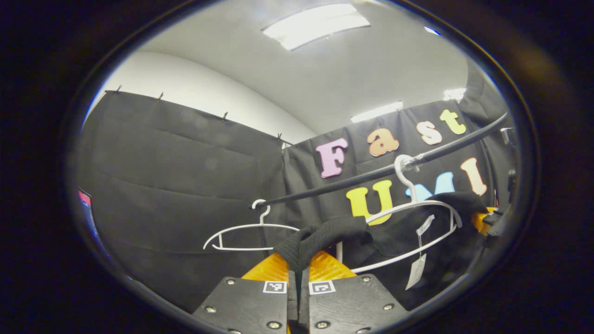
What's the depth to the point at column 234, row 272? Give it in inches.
25.1 inches

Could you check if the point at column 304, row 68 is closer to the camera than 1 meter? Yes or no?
No

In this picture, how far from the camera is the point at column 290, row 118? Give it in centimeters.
255.7 centimeters

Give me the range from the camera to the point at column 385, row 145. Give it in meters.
0.986 meters

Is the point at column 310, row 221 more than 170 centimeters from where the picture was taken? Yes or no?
No

